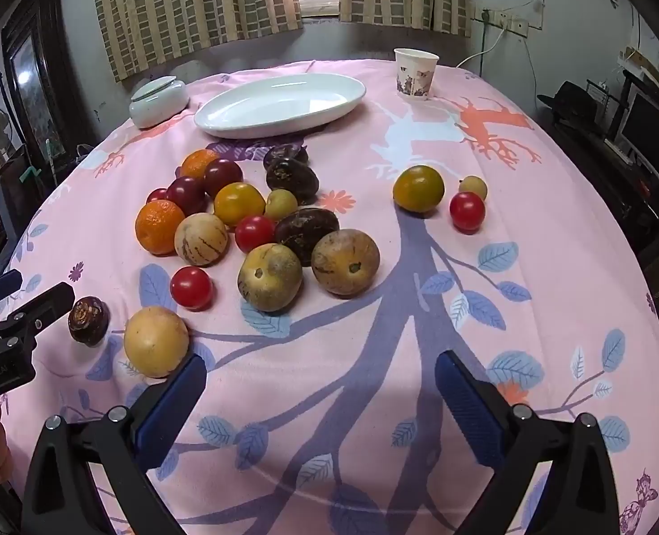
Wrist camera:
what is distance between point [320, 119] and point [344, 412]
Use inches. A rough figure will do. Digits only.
12
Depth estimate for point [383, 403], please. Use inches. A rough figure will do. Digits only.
5
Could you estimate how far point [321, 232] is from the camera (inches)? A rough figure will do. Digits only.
7
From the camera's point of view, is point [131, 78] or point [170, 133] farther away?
point [131, 78]
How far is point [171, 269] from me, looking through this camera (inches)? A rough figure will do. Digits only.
8
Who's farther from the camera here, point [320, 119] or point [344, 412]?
point [320, 119]
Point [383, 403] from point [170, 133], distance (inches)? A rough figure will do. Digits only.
19
